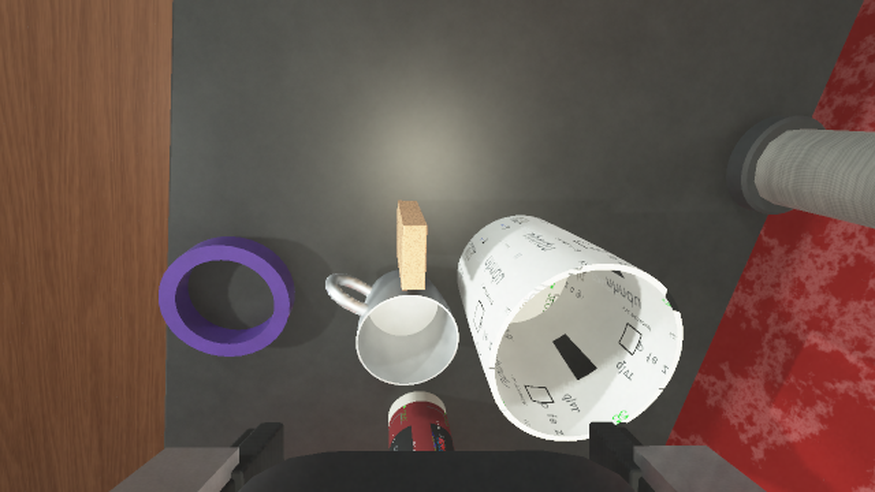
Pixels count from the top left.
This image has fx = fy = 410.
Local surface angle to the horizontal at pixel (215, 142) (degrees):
0 degrees
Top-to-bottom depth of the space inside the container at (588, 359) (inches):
5.6 inches
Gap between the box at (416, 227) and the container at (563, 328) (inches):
1.5 inches
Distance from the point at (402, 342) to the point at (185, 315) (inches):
7.3 inches
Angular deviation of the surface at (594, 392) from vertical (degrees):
2 degrees
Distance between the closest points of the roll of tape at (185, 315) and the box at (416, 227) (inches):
3.7 inches
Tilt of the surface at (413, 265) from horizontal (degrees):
0 degrees
